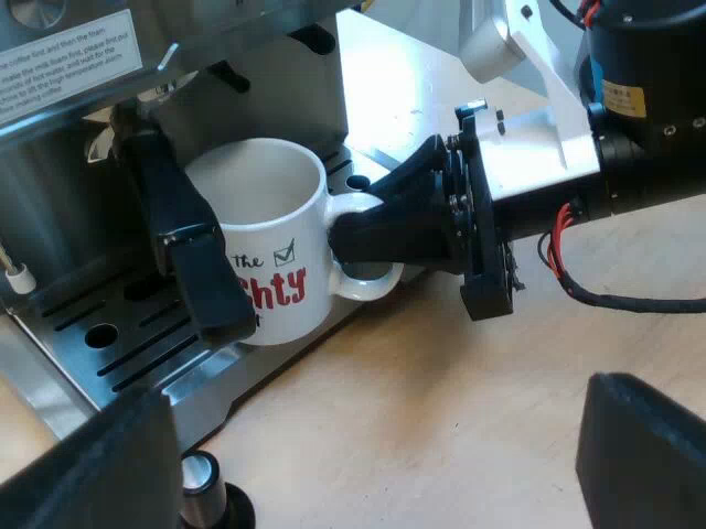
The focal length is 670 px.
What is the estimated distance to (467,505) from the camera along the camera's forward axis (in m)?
0.392

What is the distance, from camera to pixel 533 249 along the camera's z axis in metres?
0.549

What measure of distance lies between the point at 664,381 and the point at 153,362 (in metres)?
0.334

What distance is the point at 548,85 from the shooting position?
0.974ft

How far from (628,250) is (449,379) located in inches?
8.19

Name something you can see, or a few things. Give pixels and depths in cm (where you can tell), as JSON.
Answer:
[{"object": "tray", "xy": [121, 342], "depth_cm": 40.0}, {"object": "mug", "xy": [265, 220]}]

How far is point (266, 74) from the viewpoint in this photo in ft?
1.510

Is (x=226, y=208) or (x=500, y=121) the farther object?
(x=226, y=208)

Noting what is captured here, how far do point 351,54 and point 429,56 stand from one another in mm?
91

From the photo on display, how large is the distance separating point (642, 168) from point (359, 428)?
228mm

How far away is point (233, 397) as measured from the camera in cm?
40.7

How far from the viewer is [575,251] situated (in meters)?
0.550

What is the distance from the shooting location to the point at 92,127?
0.358m

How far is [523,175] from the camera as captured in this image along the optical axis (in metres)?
0.317

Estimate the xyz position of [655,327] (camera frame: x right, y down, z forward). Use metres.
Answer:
(0.215, 0.034, 0.493)

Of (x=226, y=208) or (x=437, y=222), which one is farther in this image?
(x=226, y=208)

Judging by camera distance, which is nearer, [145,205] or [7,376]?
[145,205]

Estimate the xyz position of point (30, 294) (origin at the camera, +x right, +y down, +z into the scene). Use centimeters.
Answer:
(-20.1, 0.8, 40.9)
